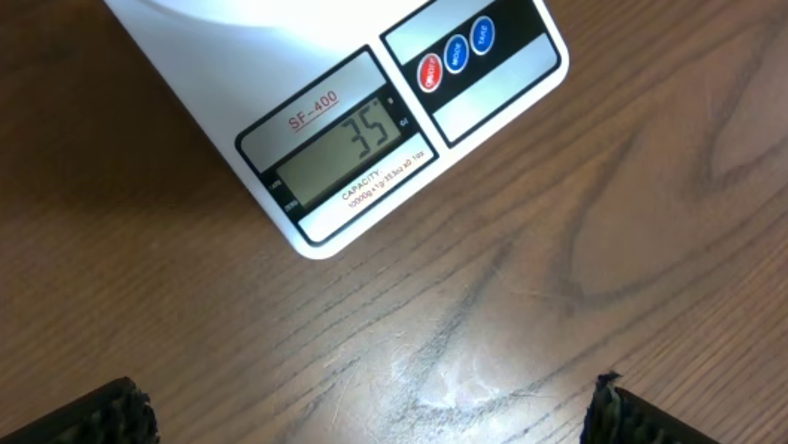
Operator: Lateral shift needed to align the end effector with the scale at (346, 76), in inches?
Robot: That's 0.4 in left.
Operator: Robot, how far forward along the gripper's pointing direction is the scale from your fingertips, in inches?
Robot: I'd say 5.3 in.
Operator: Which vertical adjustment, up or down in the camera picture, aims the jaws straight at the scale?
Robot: Up, in its own frame.
